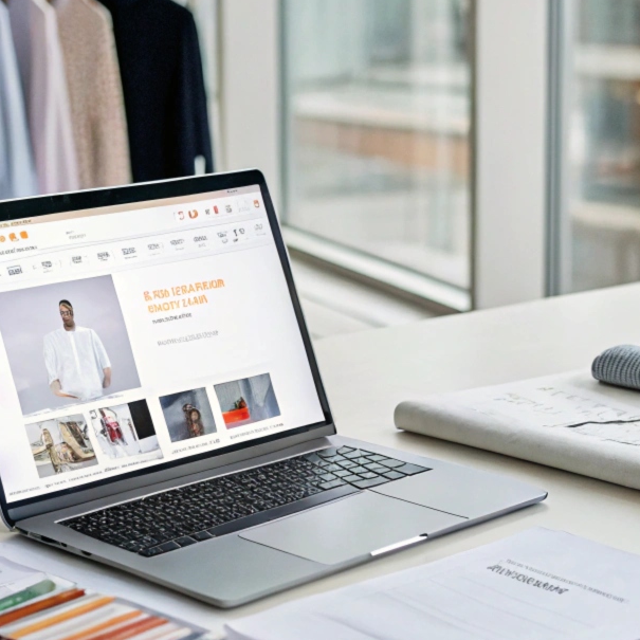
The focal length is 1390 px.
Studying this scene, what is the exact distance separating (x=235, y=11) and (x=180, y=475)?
3.04m

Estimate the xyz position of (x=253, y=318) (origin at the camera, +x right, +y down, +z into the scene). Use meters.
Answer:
(-0.06, 0.00, 1.17)

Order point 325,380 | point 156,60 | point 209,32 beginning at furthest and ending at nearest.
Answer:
point 209,32 → point 156,60 → point 325,380

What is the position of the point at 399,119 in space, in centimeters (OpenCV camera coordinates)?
(22, -56, 383)

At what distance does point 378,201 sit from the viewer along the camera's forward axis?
157 inches

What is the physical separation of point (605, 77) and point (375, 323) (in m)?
0.94

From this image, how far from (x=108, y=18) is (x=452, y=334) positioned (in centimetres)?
171

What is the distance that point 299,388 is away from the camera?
1189mm

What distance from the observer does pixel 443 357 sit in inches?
59.4

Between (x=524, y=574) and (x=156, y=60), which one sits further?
(x=156, y=60)

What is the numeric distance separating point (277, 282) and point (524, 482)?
0.27m

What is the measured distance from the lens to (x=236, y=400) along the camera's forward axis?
1.15 m

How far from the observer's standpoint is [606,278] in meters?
3.33

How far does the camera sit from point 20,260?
41.8 inches

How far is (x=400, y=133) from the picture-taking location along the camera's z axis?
384 centimetres

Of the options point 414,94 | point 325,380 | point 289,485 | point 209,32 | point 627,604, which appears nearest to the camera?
point 627,604

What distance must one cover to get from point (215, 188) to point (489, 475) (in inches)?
13.2

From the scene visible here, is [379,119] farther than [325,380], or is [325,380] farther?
[379,119]

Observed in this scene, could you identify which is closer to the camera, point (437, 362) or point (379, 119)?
point (437, 362)

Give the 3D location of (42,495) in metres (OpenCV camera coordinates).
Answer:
(-0.20, 0.13, 1.03)

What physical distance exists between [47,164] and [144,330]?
6.58 ft

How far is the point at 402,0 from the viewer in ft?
12.3

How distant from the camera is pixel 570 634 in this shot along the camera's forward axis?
822mm
